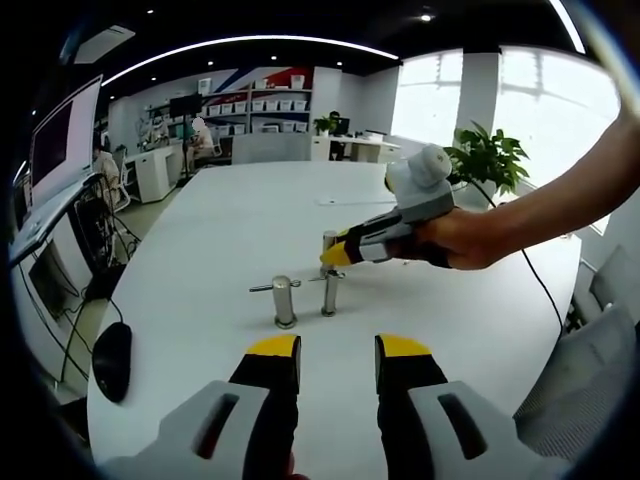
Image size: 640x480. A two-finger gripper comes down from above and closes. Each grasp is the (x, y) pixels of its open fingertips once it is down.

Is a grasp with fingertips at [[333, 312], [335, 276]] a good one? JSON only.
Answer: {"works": true}

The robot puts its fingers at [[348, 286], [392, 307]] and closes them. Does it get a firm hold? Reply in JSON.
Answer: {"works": false, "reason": "misses"}

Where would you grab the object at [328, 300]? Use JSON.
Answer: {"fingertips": [[311, 282], [353, 306]]}

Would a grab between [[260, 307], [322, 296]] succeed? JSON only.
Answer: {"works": false, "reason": "finger_hits_object"}

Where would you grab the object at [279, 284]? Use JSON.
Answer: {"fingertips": [[244, 316], [305, 287]]}

